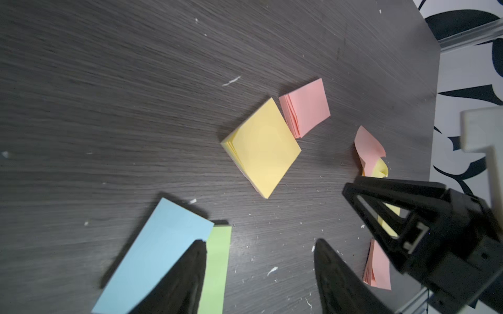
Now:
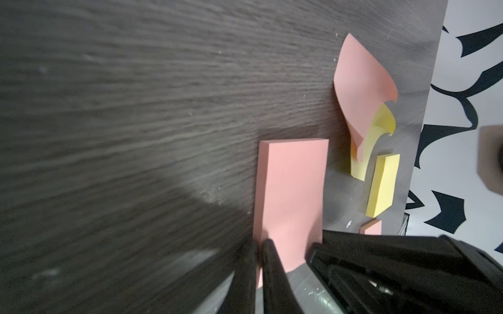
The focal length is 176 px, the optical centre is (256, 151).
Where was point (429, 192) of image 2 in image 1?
hidden
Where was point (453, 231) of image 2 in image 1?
[478, 306]
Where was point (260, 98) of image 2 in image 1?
[329, 140]
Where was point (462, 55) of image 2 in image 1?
[455, 148]
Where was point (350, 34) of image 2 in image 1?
[360, 126]
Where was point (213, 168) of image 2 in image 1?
[315, 155]
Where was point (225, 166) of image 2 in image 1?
[318, 156]
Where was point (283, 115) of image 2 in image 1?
[335, 147]
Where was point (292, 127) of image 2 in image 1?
[337, 153]
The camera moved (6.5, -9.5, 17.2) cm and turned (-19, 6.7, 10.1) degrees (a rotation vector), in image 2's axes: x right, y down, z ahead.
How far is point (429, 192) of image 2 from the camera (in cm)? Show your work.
In image 1: hidden, so can't triangulate
Depth by eye ≈ 48.7 cm
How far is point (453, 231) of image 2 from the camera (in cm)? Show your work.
In image 1: (478, 306)
Lens distortion: small, but non-square pixels can throw off triangulation
Depth by eye ≈ 46.7 cm
